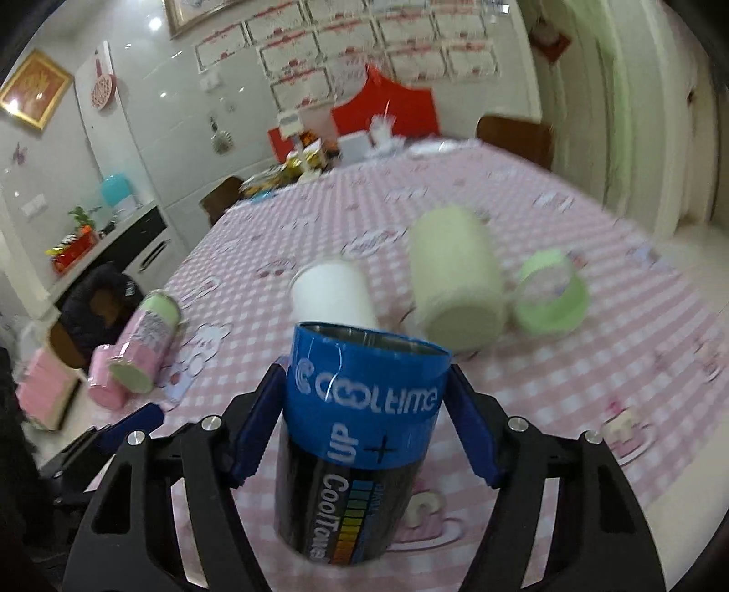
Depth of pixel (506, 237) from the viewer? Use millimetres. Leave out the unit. 310
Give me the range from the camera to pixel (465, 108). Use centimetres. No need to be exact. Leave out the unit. 105
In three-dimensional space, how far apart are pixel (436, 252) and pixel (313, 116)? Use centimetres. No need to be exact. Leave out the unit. 120
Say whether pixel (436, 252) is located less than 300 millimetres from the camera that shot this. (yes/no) Yes
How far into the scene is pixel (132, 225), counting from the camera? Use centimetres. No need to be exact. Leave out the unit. 102
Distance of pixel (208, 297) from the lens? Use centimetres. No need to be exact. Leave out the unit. 39
